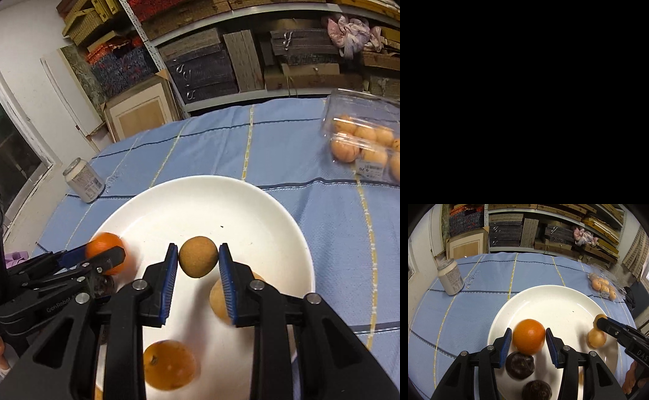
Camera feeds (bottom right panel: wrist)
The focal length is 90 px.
The distance of the orange at (528, 336) from the white plate at (552, 300) is about 11.9 cm.
The orange at (528, 336) has a width of 4.2 cm.
The estimated depth of the white plate at (552, 300) from the camera is 20.0 cm.
The estimated depth of the orange at (528, 336) from the camera is 10.3 cm.
